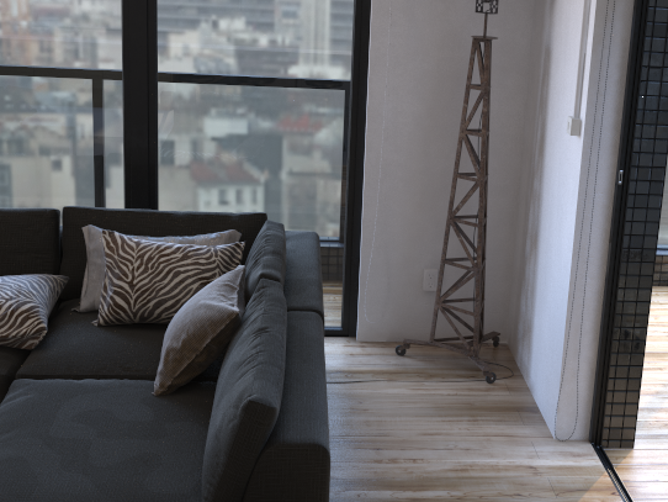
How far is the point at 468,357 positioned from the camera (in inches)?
182

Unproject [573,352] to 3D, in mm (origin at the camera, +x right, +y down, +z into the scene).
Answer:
(874, 370, 3938)

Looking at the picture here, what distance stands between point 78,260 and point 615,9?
2201 mm

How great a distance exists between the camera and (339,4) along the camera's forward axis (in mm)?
4618

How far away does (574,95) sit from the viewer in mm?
3761

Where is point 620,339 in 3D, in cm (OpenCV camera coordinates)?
(105, 33, 393)

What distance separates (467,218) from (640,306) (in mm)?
962

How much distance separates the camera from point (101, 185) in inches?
189

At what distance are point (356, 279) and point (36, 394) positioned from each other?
5.98 feet

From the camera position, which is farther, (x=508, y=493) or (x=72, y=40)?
(x=72, y=40)

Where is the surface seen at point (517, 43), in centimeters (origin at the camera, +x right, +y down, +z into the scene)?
(78, -88, 460)

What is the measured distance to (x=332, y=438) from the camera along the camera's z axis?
4.02 metres

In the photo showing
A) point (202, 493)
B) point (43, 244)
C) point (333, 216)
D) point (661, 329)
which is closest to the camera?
point (202, 493)

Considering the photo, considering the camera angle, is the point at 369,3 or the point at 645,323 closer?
the point at 645,323

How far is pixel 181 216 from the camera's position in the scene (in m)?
4.31

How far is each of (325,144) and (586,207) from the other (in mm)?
1395

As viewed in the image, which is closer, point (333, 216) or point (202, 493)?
point (202, 493)

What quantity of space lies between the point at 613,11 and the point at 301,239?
1541 mm

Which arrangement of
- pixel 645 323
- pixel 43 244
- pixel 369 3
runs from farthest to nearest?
pixel 369 3
pixel 43 244
pixel 645 323

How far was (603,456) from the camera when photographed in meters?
3.97

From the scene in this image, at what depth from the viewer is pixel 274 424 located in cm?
271

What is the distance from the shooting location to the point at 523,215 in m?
4.68

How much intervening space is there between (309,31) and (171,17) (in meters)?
0.57
